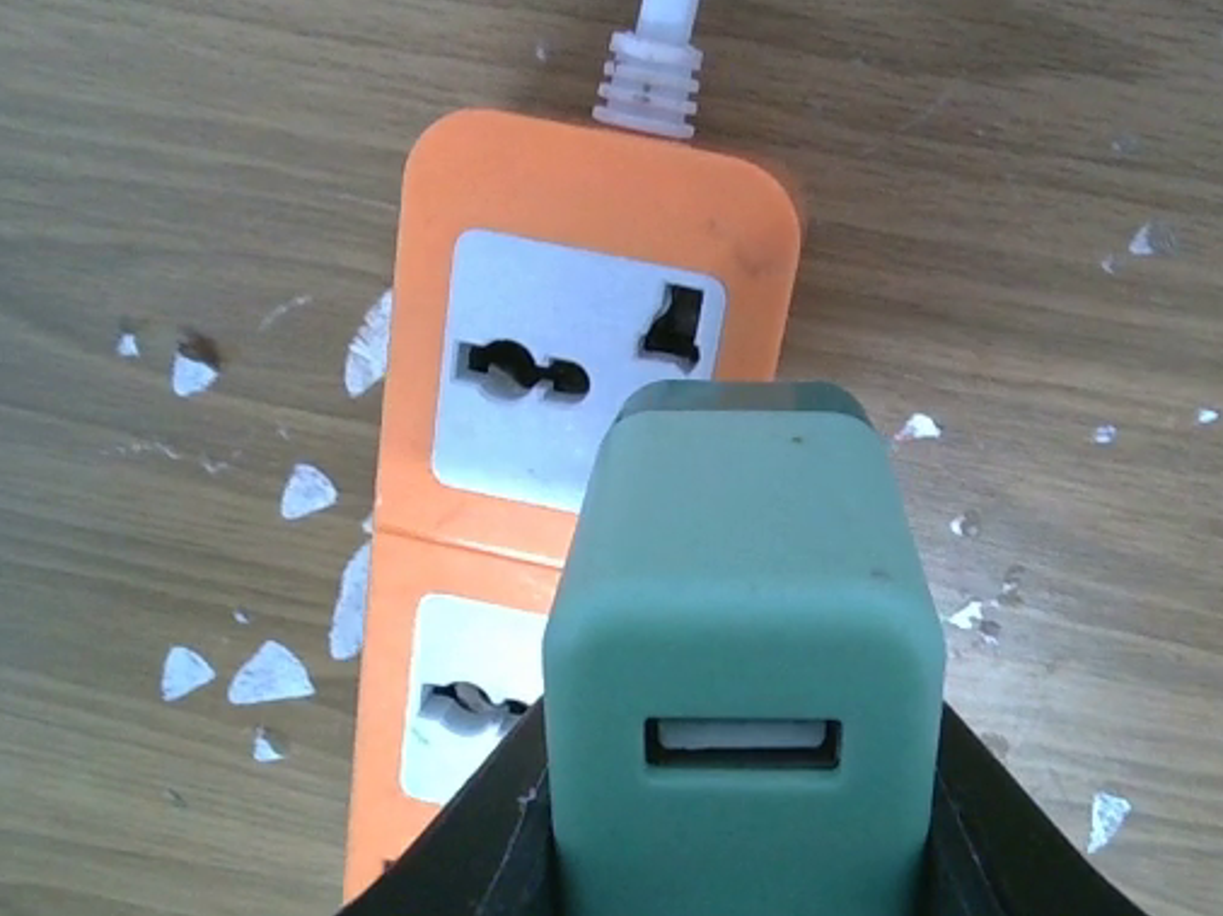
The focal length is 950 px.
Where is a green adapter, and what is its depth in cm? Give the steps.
Location: (743, 653)
Opposite edges: (547, 686), (941, 686)
Span in pixels = 941 - 547 = 394 px
Physical span ≈ 2.7 cm
Distance from the camera = focal length · physical span / span in pixels = 950 · 2.7 / 394 = 6.5 cm
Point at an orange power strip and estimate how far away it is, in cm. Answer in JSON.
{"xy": [581, 264], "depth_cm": 11.4}
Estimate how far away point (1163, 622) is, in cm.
15.2
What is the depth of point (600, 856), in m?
0.067
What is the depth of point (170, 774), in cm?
18.1
